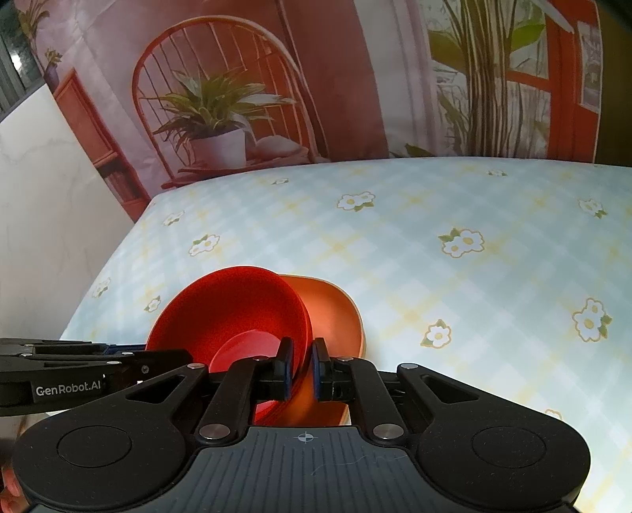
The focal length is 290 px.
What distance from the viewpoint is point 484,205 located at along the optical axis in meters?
0.280

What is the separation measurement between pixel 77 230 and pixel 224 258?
90.7cm

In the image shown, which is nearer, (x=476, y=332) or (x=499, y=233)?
(x=476, y=332)

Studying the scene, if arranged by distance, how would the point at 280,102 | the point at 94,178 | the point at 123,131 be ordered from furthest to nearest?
the point at 94,178 > the point at 123,131 > the point at 280,102

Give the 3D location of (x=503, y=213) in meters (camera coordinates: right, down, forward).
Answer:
(0.218, -0.069, 0.264)

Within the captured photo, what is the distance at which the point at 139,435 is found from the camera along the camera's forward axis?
0.162 ft

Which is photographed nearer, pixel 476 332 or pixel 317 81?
pixel 476 332

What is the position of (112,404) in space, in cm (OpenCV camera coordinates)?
(-4.8, 3.2, 5.8)

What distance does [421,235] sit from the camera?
0.280 meters

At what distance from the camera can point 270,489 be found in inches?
1.61

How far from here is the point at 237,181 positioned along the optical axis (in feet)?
1.588

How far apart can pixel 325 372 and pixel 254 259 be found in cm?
24.4

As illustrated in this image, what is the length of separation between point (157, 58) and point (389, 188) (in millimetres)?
513

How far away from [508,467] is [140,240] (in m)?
0.545

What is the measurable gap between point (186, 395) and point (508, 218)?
0.327 meters

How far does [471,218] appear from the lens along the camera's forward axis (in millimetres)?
274

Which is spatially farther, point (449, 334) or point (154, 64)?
point (154, 64)

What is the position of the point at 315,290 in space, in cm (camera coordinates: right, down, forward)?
(0.8, 1.0, 20.0)

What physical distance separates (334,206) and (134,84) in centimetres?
54.2

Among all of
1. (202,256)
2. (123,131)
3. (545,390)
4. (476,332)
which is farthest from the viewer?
(123,131)

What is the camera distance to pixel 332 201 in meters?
0.361

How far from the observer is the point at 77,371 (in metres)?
0.100

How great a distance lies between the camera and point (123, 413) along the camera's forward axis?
0.056 metres
